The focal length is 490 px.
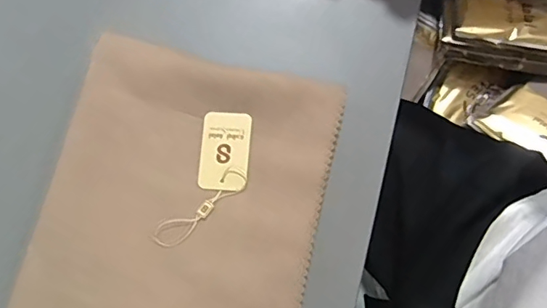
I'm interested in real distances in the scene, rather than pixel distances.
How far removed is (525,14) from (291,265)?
2.588 feet

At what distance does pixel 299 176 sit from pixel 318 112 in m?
0.06

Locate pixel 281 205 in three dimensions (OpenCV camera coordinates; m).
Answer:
(0.007, 0.041, 0.383)

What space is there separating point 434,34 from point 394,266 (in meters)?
0.68

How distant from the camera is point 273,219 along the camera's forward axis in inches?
15.02

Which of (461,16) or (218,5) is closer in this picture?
(218,5)

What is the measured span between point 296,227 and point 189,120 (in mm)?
126

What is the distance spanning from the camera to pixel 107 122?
393 millimetres

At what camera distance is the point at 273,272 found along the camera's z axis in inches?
14.58

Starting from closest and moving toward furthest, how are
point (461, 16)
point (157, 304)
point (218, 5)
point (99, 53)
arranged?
point (157, 304) → point (99, 53) → point (218, 5) → point (461, 16)

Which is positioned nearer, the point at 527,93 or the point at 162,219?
the point at 162,219

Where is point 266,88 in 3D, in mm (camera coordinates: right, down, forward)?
(-6, -54, 407)

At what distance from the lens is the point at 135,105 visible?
400 millimetres

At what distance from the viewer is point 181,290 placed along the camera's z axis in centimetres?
37.2

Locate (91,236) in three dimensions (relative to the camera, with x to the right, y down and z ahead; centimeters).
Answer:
(-14.0, 6.3, 37.2)

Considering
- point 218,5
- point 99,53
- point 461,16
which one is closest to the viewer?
point 99,53

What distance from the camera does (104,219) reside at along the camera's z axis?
1.238 ft

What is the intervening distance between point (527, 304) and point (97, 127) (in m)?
0.34

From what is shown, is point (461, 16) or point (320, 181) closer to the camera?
point (320, 181)

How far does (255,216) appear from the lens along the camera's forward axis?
38.4 cm

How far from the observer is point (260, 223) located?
0.38 m

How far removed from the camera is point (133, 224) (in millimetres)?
383

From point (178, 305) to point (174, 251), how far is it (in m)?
0.04
